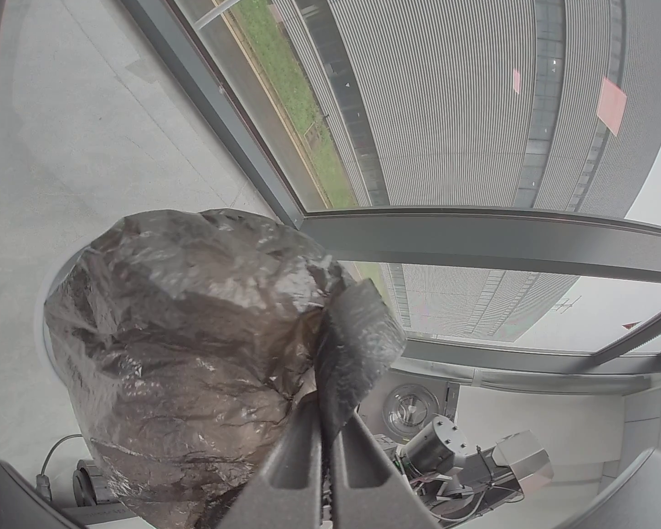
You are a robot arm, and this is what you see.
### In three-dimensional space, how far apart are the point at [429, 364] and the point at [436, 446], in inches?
81.3 in

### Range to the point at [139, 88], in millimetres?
338 mm

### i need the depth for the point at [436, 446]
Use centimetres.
19.9 cm

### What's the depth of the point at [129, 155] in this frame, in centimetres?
35.6 cm

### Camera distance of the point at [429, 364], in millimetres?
1966 mm

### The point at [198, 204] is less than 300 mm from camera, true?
no

